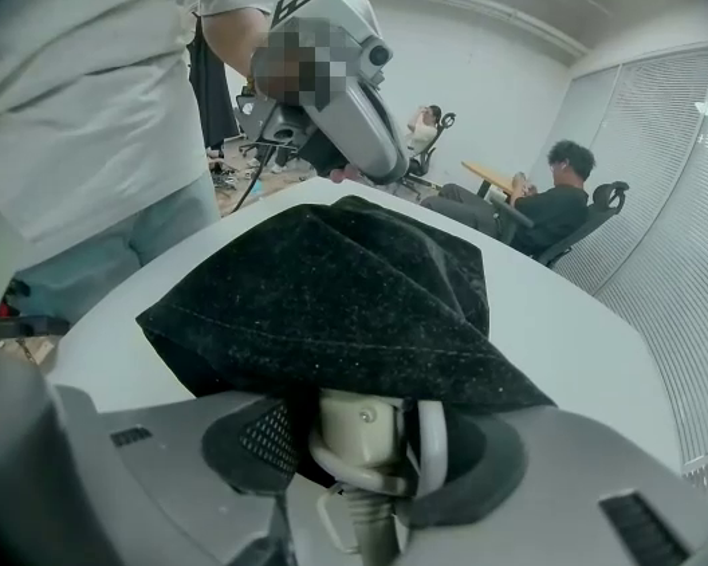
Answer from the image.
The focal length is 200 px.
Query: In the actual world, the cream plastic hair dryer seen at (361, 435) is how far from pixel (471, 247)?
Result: roughly 31.6 cm
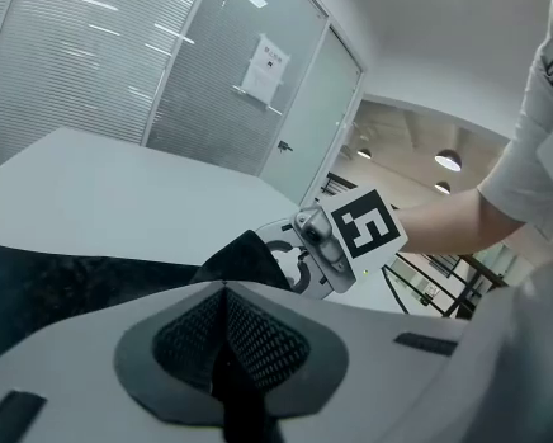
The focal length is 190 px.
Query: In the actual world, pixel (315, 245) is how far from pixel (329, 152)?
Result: roughly 228.5 cm
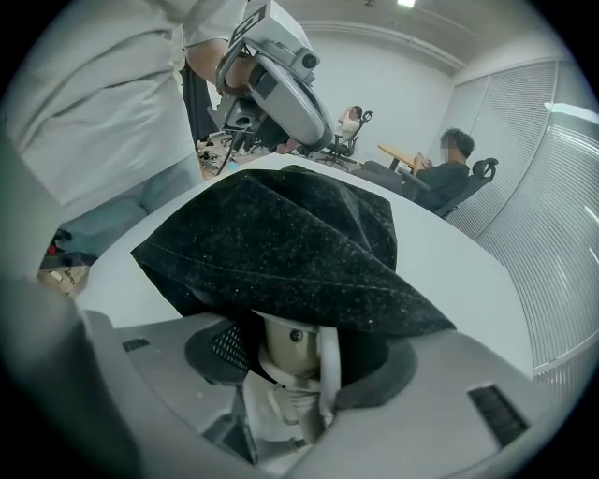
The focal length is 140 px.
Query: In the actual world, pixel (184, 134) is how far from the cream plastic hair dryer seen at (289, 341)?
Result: roughly 42.3 cm
